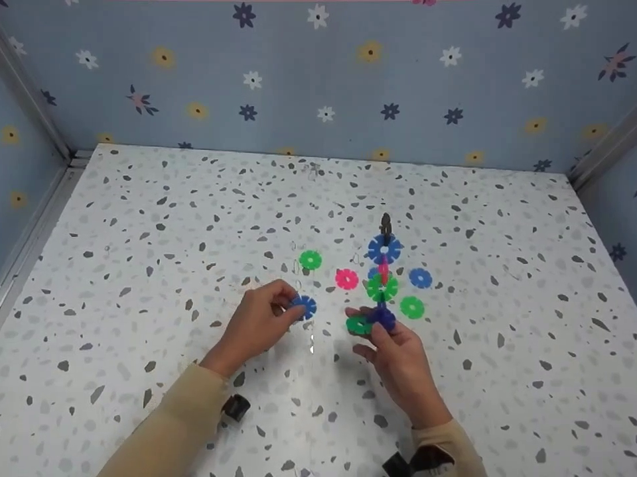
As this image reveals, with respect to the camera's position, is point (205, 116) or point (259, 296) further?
point (205, 116)

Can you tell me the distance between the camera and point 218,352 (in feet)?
1.426

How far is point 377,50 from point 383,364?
21.11 inches

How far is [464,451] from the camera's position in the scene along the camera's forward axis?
1.350 feet

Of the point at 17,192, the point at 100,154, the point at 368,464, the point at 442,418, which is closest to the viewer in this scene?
the point at 442,418

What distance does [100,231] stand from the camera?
64.8 cm

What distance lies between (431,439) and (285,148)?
24.51 inches

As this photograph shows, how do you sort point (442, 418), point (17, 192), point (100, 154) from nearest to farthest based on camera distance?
point (442, 418)
point (17, 192)
point (100, 154)

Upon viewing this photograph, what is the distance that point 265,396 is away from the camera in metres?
0.516

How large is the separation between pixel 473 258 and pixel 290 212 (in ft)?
1.214

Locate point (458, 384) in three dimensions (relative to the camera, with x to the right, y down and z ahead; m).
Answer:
(0.218, 0.229, 0.563)

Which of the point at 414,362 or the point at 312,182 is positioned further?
the point at 312,182

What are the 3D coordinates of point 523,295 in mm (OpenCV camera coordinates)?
(374, 105, 667)

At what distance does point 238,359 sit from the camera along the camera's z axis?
0.428 meters

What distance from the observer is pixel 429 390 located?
1.443ft

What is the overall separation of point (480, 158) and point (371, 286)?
0.537 meters

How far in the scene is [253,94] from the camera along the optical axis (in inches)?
27.53

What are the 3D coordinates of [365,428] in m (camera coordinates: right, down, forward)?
(0.067, 0.276, 0.510)

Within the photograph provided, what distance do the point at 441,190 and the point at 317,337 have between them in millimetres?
441

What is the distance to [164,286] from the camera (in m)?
0.599

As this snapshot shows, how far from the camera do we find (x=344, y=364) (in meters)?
0.558

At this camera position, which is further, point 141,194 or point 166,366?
point 141,194

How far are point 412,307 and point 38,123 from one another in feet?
2.755
